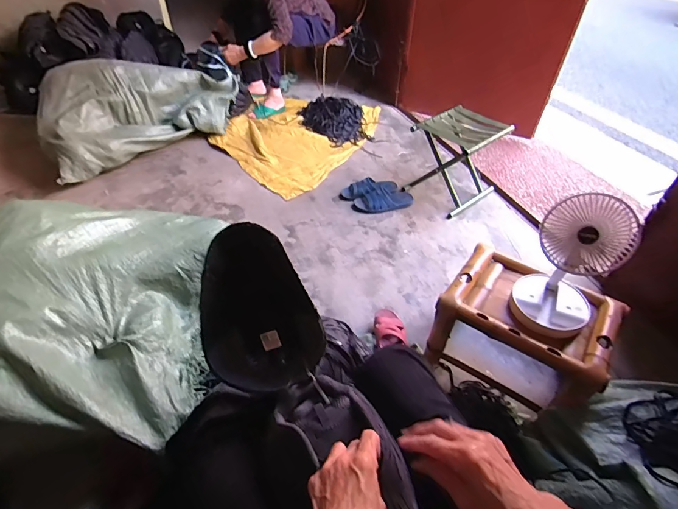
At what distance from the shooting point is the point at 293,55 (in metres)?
2.501

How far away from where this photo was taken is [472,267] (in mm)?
954

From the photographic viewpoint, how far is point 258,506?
455mm

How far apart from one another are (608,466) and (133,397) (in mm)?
923

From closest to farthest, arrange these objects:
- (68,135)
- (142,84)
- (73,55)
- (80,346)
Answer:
(80,346) → (68,135) → (142,84) → (73,55)

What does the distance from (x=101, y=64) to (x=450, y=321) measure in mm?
1937

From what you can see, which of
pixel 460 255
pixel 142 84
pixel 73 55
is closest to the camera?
pixel 460 255

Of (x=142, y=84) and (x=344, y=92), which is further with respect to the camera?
(x=344, y=92)

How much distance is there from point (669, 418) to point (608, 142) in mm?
1898

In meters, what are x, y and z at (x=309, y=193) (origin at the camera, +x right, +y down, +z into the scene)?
(-0.129, -0.267, 1.638)

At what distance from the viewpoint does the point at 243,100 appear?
1.972 m

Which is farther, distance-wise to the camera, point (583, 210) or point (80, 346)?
point (80, 346)

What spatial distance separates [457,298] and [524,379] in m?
0.349

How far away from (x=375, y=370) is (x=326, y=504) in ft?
0.734

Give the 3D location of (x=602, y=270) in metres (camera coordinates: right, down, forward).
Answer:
(0.505, 0.030, 0.717)

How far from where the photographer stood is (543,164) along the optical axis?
1.870 metres

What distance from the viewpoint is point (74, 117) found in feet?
5.369

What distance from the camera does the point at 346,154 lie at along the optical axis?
1.862m

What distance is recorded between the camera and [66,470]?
2.336 feet

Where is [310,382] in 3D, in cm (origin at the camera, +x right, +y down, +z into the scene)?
(-3.8, 17.1, 50.1)

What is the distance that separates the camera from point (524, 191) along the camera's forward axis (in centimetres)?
168.6

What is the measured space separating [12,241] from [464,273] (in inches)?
40.33

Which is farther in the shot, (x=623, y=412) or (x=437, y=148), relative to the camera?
(x=437, y=148)
